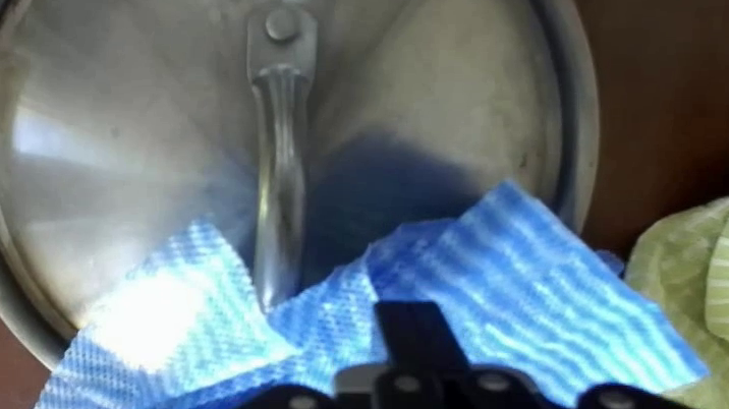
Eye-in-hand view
<question>Looking at this photo, what's the depth of the surface at (x=335, y=236)? Measure in mm. Tell me briefly.</question>
<answer>224 millimetres or so.</answer>
<question>What's the straight distance from the surface at (x=581, y=184) over to the surface at (x=335, y=236)? Measure in mm. Tell me briefly.</question>
<answer>~74 millimetres</answer>
<question>what is distance of the surface at (x=448, y=304) to the camera
Measure in mm. Answer in a sentence.</question>
<answer>I'd say 185 millimetres.</answer>
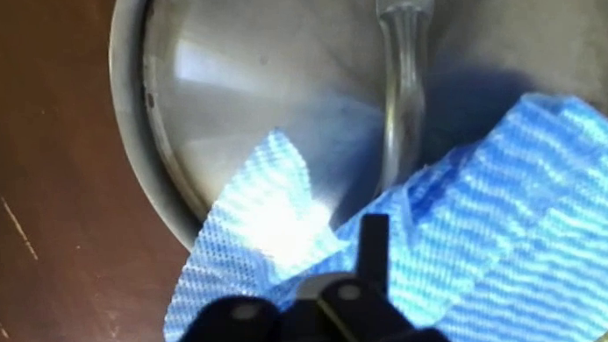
<question>Looking at this photo, what's the depth of the surface at (x=182, y=73)? Measure in mm. Tell me briefly.</question>
<answer>226 millimetres or so.</answer>
<question>What's the straight distance from the surface at (x=101, y=188) over to the surface at (x=80, y=334)? Measure in mm. Tell me briefly.</question>
<answer>~90 millimetres</answer>
<question>what is distance of the surface at (x=196, y=58) to the camera
Measure in mm. Answer in a sentence.</question>
<answer>I'd say 224 millimetres.</answer>
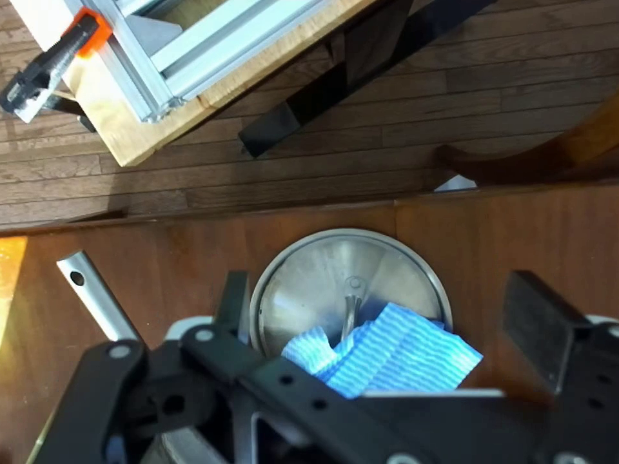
<question>Looking at this photo, what's the depth of the surface at (x=26, y=316)? Measure in mm. Tell me briefly.</question>
<answer>499 millimetres or so.</answer>
<question>What's the straight distance from the surface at (x=268, y=105) over to the surface at (x=348, y=160)? Measure in mm. Tell me briefly.</question>
<answer>~260 millimetres</answer>
<question>what is distance of the surface at (x=275, y=161) to the camera
Measure in mm. Answer in a sentence.</question>
<answer>I'd say 1289 millimetres.</answer>
